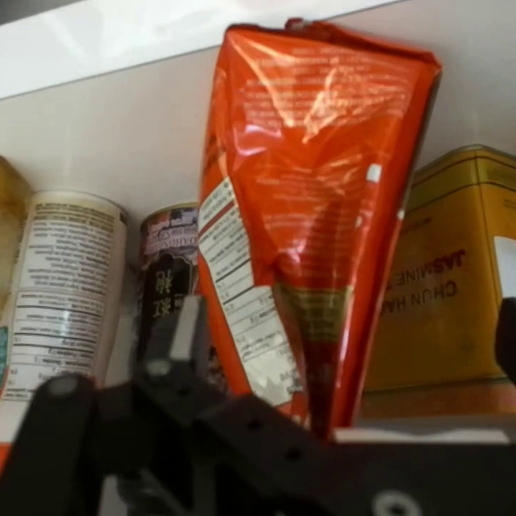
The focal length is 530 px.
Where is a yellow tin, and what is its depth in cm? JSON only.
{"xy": [458, 307], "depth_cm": 20.8}
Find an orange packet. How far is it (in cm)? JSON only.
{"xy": [317, 158], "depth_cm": 15.4}
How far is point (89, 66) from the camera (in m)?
0.19
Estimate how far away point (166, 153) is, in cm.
23.6
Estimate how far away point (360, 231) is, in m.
0.15
